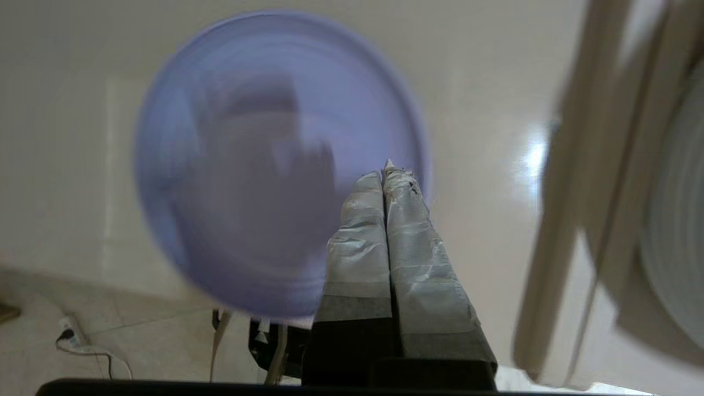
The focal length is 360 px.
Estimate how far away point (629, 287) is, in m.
0.225
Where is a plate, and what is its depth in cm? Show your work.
Pixel: (275, 165)
Opposite edges: (173, 263), (371, 48)
Apparent size = sqrt((371 - 173)^2 + (263 - 48)^2) = 292 px
Actual size: about 19.9 cm
Depth = focal length * actual size / apparent size = 360 * 19.9 / 292 = 24.5 cm
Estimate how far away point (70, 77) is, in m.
0.255
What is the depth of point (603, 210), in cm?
19.7
